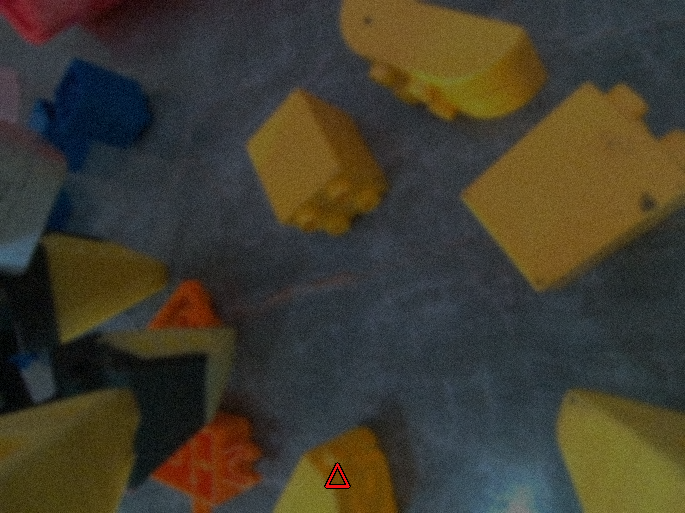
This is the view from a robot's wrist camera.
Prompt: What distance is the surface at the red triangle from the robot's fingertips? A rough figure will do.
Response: 55 millimetres

